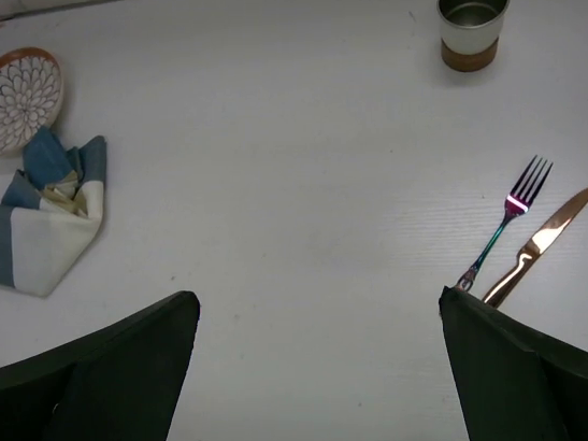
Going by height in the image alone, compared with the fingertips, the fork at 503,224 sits higher.
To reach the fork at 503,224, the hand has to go right.
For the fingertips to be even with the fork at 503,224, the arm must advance 9.2 inches.
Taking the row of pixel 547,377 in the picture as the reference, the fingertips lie above it.
